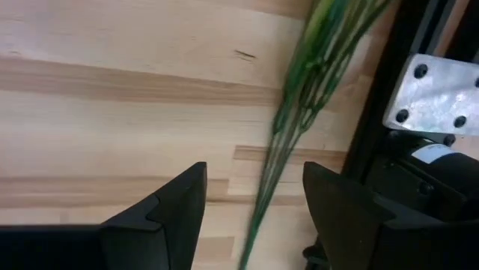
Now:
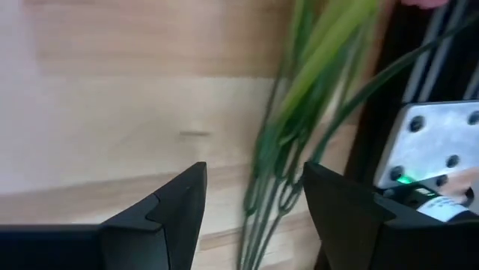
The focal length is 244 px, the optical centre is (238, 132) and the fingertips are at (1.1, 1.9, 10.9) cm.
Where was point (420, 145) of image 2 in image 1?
[425, 95]
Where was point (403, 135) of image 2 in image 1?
[409, 79]
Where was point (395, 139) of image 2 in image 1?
[402, 82]
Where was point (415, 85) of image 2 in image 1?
[421, 36]
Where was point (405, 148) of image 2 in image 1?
[410, 93]
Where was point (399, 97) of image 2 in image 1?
[408, 47]
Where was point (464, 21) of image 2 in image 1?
out of view
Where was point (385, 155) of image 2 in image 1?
[393, 97]
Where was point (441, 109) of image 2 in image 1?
[445, 63]
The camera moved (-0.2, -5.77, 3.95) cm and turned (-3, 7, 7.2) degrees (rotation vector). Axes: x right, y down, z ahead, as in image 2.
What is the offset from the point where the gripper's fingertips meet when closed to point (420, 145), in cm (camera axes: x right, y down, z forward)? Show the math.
Match in image 1: (425, 95)
Lens distortion: small
Without the rotation = (425, 95) rotated by (3, -7, -7.2) degrees = (377, 65)
Shift in y = 65 − 145 = -80 px
Pixels from centre = 65 − 132 = -67 px
Depth = (focal length × move down − pixels from centre × move ahead) / shift = (244 × (-5.77) − (-67) × 3.95) / (-80) = (-1407.88 − (-264.65)) / (-80) = -1143.23 / (-80) = 14.3 cm
Right of the camera ≈ 10.9 cm
Down from the camera ≈ 0.8 cm
Offset = (right, down, depth) − fingertips = (10.9, 0.8, 14.3) − (1.1, 1.9, 10.9) = (9.8, -1.1, 3.4) cm
Between the fingers? no
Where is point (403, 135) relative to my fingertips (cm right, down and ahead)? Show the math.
Match in image 1: (409, 79)
Lens distortion: small
Without the rotation = (409, 79) rotated by (3, -7, -7.2) degrees = (362, 52)
Shift in y = 52 − 135 = -83 px
Pixels from centre = 52 − 132 = -80 px
Depth = (focal length × move down − pixels from centre × move ahead) / shift = (244 × (-5.77) − (-80) × 3.95) / (-83) = (-1407.88 − (-316)) / (-83) = -1091.88 / (-83) = 13.2 cm
Right of the camera = (x − centre x) × depth / focal length = (403 − 238) × 13.2 / 244 = 8.9 cm
Down from the camera = (y − centre y) × depth / focal length = (135 − 132) × 13.2 / 244 = 0.2 cm
Offset = (right, down, depth) − fingertips = (8.9, 0.2, 13.2) − (1.1, 1.9, 10.9) = (7.8, -1.7, 2.3) cm
Between the fingers? no
